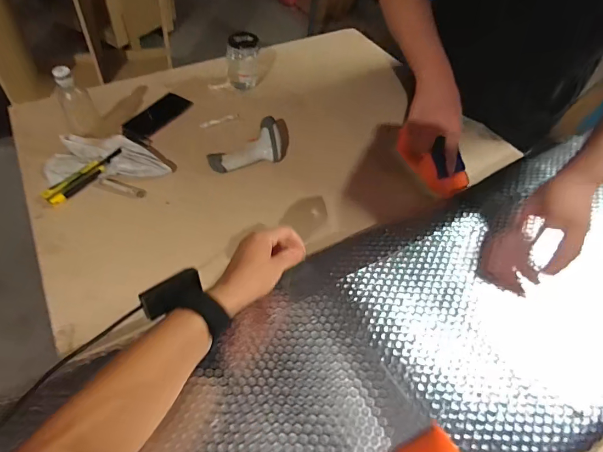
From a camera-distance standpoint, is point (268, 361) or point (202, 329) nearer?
point (202, 329)

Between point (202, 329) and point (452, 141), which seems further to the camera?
point (452, 141)

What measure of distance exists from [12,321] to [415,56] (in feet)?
4.955

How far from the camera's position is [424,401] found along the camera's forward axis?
18.30 inches

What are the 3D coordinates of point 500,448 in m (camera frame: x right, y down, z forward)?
(0.218, 0.249, 0.446)

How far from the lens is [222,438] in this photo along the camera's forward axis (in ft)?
1.340

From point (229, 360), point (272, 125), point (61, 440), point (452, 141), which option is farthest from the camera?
point (272, 125)

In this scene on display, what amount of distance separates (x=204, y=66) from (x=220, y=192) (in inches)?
16.78

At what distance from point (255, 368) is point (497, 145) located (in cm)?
78.2

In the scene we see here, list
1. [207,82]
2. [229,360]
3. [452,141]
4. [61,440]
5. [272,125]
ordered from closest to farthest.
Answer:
[61,440] → [229,360] → [452,141] → [272,125] → [207,82]

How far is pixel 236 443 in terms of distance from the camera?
40.8 centimetres

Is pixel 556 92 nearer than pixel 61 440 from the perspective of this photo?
No

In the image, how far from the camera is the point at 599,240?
681 millimetres

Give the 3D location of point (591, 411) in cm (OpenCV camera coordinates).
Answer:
(34.1, 22.1, 49.2)

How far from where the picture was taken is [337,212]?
2.491ft

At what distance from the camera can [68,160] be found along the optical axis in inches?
28.17

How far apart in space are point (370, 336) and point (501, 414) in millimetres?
166

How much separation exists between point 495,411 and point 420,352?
0.324 ft

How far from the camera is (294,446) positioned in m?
0.410

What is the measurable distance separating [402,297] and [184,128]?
0.596m

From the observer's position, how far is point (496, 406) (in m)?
0.472

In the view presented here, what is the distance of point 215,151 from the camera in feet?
2.672

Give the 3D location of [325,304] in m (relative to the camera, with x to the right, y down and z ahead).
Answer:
(0.029, 0.106, 0.518)
